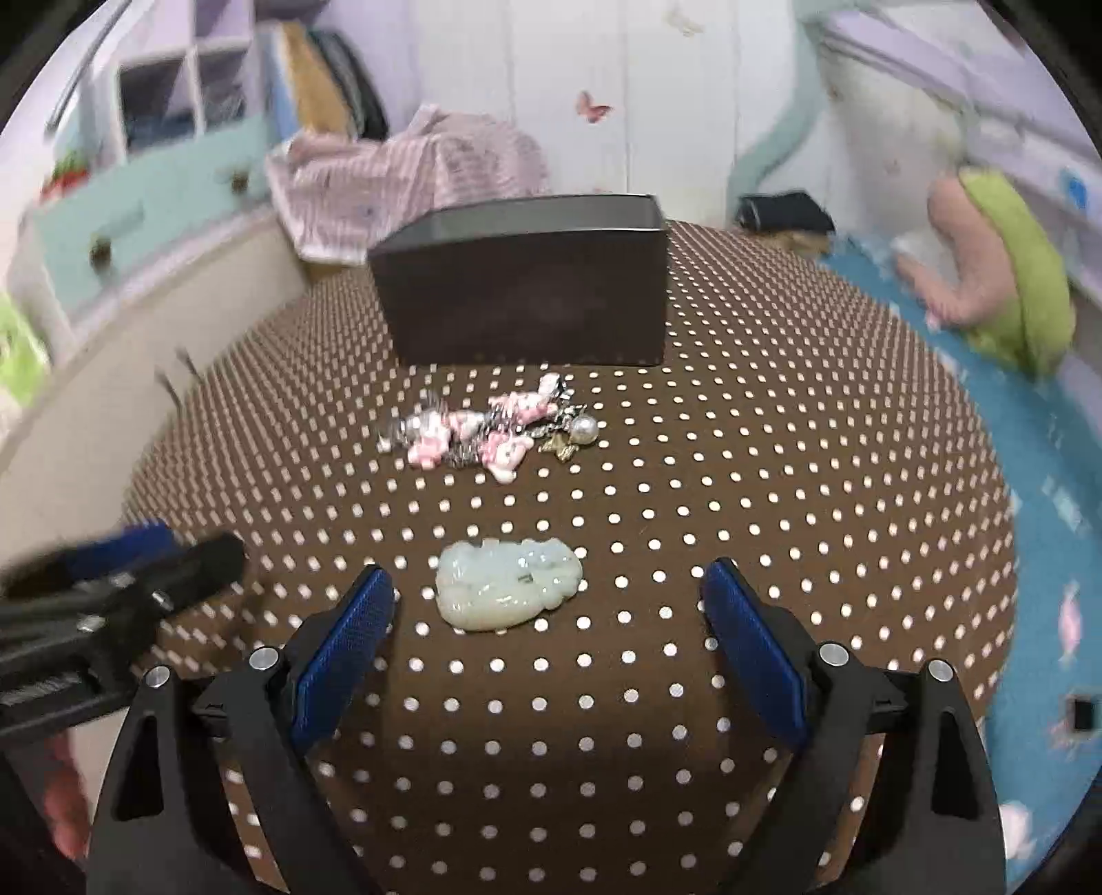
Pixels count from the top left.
foreground pick, the pale green carved jade pendant vs the pearl	The pale green carved jade pendant
depth to the dark open box	18.1 centimetres
longest side of the pale green carved jade pendant	4.2 centimetres
